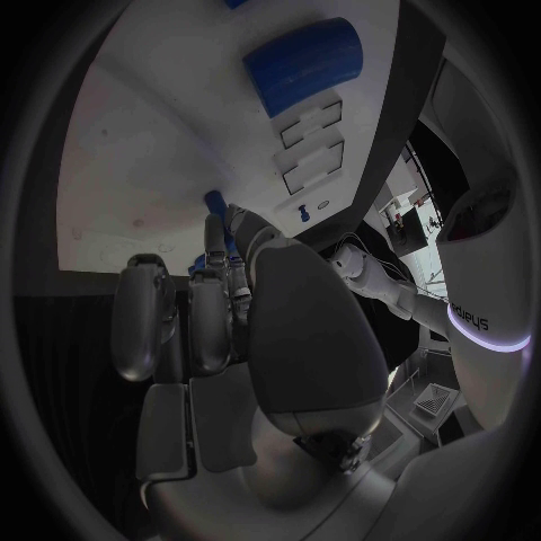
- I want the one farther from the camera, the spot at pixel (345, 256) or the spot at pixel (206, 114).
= spot at pixel (345, 256)
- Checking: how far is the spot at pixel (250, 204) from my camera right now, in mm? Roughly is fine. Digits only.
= 188
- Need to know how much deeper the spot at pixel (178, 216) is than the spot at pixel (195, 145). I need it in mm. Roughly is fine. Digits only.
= 49
